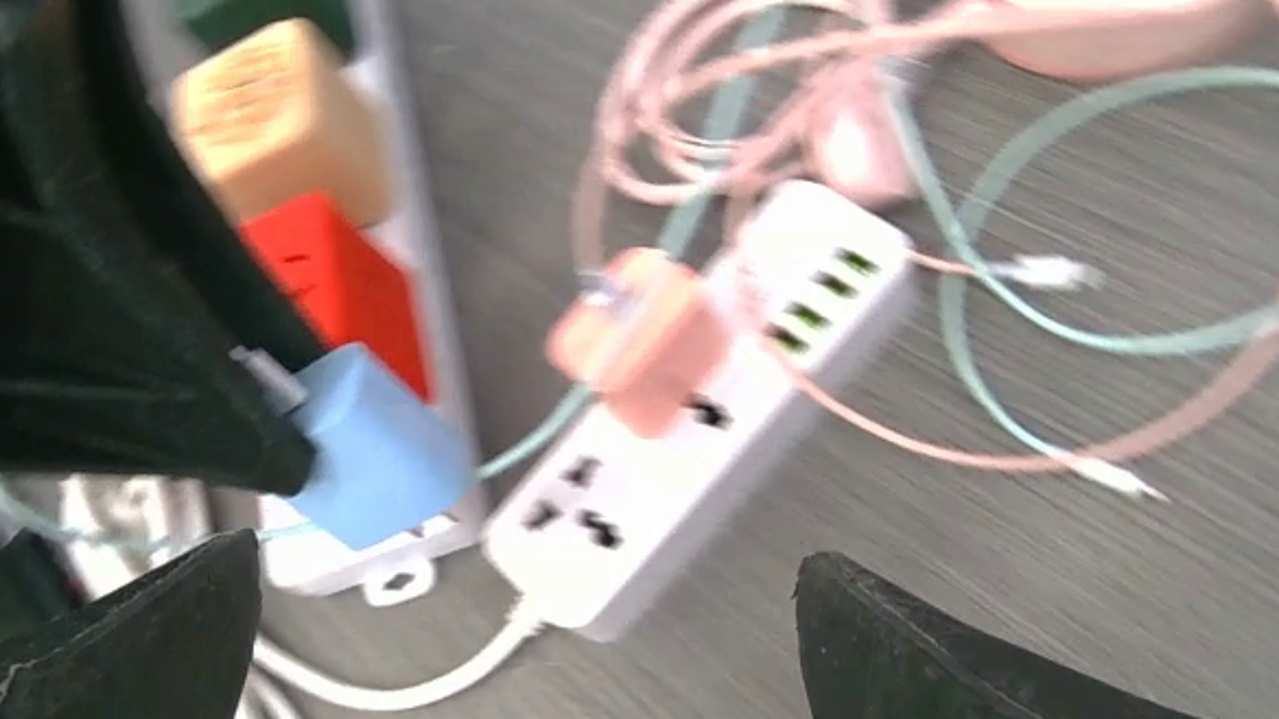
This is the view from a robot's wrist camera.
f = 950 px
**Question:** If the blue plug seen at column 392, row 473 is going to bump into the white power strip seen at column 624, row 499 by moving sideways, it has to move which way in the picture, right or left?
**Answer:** right

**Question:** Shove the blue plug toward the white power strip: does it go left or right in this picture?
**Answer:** right

